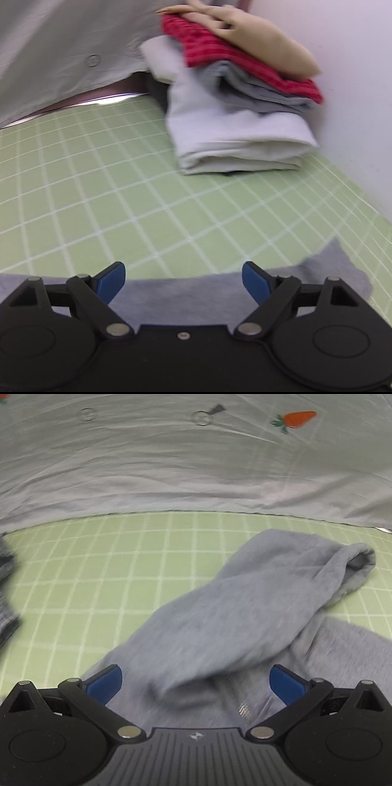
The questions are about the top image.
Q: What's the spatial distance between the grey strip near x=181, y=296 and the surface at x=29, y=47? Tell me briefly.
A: approx 0.439 meters
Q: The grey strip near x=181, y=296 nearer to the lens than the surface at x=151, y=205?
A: yes
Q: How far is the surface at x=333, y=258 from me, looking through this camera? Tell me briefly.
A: Approximately 0.234 meters.
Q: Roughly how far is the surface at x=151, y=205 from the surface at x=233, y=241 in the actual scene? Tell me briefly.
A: About 0.096 meters apart.
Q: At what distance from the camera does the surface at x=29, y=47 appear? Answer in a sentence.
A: It's roughly 0.239 meters from the lens.
